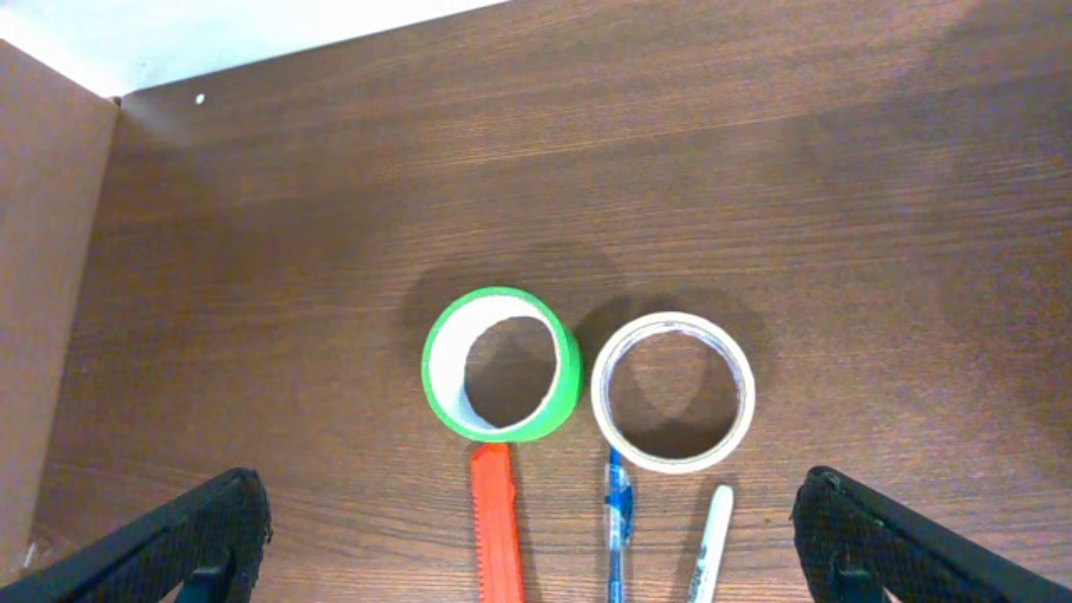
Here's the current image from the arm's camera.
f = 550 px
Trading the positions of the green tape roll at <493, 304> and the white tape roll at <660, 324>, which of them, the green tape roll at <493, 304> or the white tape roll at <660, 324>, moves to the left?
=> the white tape roll
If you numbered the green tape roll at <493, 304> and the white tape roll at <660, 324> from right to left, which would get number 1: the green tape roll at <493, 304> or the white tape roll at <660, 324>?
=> the white tape roll
